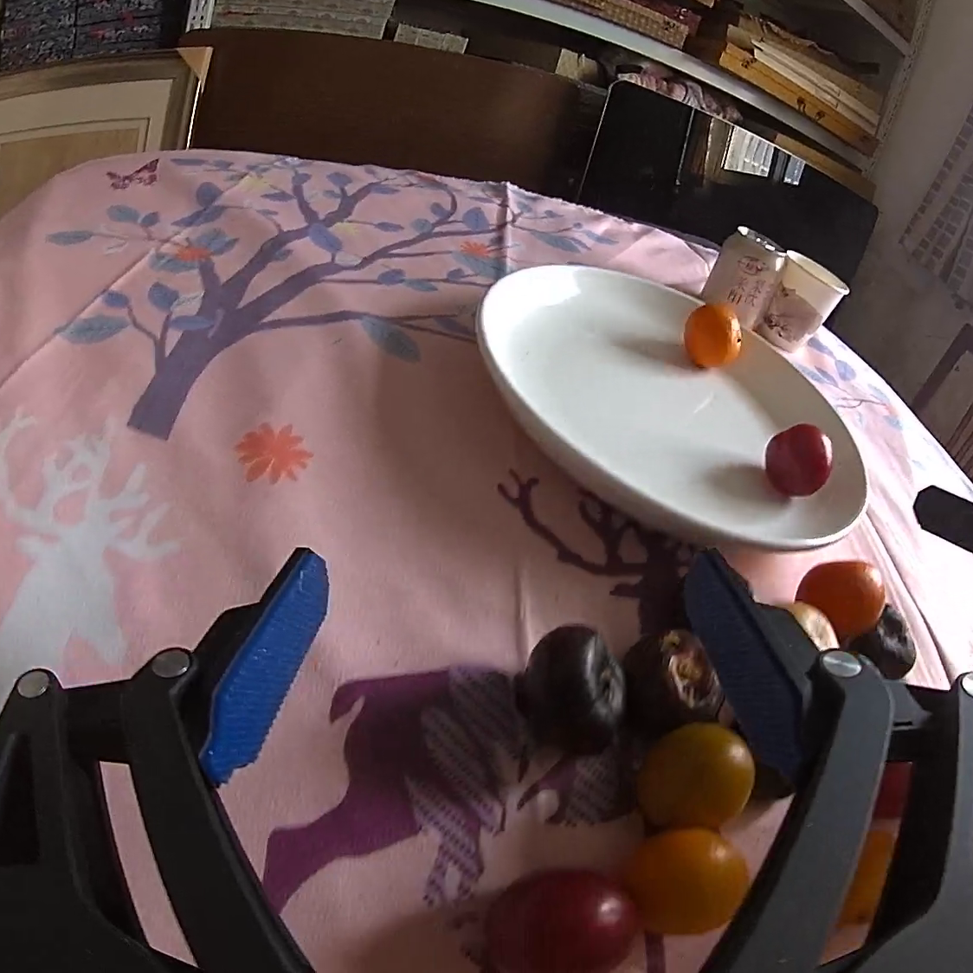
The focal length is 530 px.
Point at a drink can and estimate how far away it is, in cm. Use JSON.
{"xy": [746, 274], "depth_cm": 43.7}
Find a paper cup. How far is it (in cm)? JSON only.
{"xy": [802, 311], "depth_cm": 44.5}
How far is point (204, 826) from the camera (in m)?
0.04
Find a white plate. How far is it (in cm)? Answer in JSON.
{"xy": [599, 384], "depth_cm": 31.4}
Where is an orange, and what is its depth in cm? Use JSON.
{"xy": [713, 335], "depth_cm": 35.7}
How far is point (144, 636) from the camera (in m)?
0.13
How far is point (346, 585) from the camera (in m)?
0.17
